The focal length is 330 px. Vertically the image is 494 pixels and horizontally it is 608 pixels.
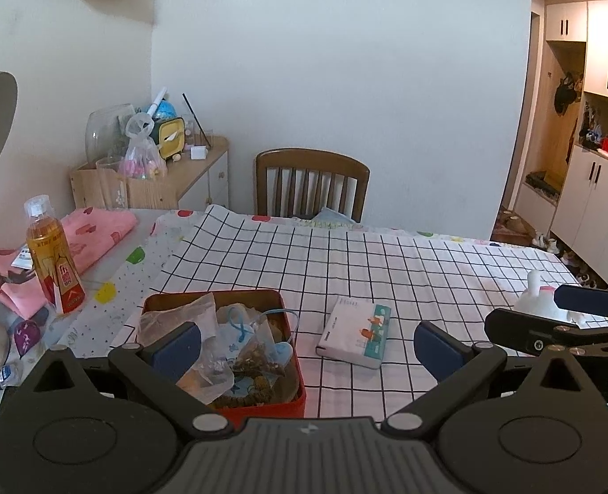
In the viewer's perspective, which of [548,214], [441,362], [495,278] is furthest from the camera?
[548,214]

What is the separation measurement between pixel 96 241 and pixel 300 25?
1067 mm

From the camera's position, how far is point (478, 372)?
7.4 cm

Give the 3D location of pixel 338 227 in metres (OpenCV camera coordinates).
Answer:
(0.078, -0.045, 0.751)

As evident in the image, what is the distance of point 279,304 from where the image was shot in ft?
1.421

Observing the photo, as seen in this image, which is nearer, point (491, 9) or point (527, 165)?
point (491, 9)

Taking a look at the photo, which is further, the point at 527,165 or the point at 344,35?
the point at 527,165

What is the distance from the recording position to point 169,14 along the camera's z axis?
1.043m

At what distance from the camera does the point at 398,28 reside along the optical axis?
1.074m

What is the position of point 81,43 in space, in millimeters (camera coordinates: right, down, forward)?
(-656, -594, 671)

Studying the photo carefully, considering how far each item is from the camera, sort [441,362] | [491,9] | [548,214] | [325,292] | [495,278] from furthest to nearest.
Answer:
[548,214] → [491,9] → [495,278] → [325,292] → [441,362]

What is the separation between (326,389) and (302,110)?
44.93 inches

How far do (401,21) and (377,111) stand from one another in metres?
0.404

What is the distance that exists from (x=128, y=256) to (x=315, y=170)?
34.15 inches

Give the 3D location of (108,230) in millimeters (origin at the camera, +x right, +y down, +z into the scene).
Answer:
(-418, -34, 623)

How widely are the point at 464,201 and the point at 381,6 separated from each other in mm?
944

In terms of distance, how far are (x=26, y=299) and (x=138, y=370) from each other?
1.791 ft

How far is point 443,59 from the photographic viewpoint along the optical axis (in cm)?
112.2

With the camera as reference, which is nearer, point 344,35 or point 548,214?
point 344,35

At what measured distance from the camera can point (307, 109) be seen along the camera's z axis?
1.256 meters

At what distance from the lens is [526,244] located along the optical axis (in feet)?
7.953

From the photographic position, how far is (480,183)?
1.379 metres

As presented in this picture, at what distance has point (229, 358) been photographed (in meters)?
0.343
